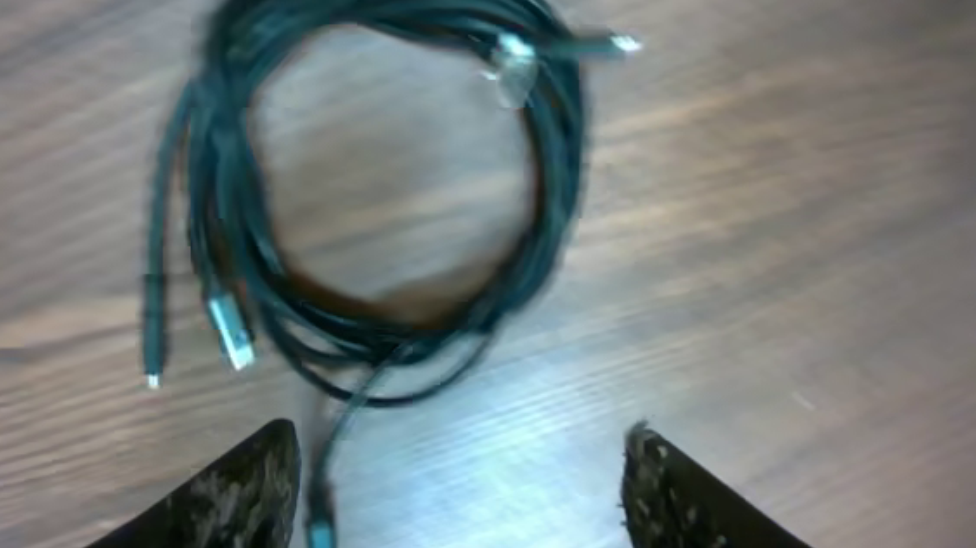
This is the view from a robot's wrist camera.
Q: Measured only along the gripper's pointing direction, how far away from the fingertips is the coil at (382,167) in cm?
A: 12
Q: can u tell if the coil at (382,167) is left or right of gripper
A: left
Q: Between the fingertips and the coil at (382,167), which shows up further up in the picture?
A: the coil at (382,167)
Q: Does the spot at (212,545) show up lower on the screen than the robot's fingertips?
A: yes
